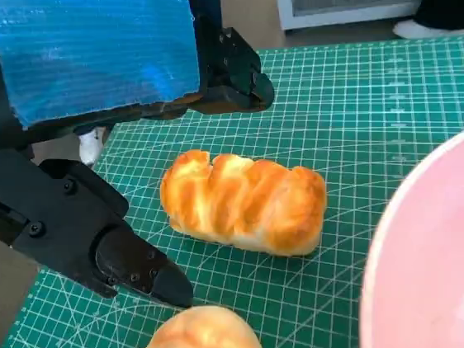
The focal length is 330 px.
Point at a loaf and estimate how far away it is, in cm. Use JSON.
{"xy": [245, 203], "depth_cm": 19.7}
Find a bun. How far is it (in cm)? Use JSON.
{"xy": [204, 335], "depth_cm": 16.3}
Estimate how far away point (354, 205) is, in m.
0.219
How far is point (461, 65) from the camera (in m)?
0.256
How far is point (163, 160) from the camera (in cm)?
29.4
